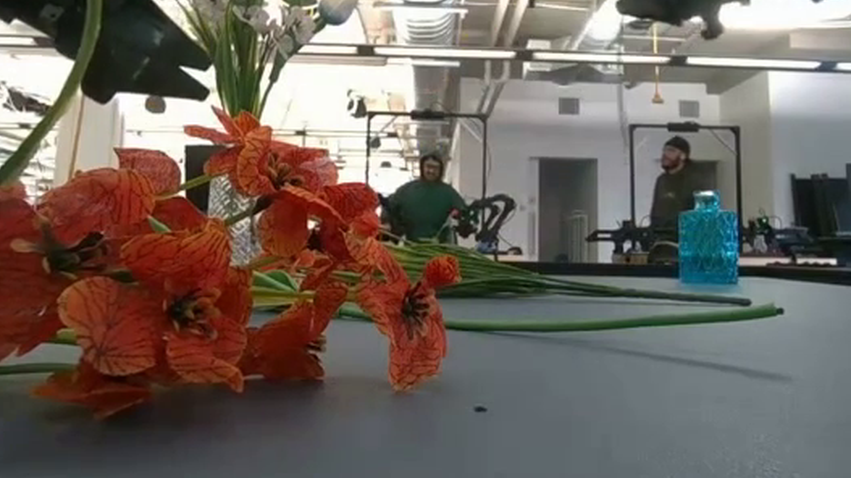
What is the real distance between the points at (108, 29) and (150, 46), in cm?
2.6
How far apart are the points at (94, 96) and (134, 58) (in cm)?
5.8
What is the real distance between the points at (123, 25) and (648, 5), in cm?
51.9
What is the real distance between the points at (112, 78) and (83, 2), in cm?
6.7
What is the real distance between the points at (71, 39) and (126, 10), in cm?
6.3
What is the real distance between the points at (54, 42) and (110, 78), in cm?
4.2
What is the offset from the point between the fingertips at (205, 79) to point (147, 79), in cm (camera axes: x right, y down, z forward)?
-5.1, -0.2, 0.8
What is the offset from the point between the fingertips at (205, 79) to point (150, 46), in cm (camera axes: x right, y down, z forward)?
-1.7, -1.3, -4.9
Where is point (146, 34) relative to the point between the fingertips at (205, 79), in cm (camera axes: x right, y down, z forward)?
-2.0, -2.1, -4.8
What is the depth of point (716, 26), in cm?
62.4
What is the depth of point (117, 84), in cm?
42.2
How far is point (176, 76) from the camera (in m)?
0.436
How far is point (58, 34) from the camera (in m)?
0.374
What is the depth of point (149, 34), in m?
0.372
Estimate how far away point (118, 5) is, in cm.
36.1
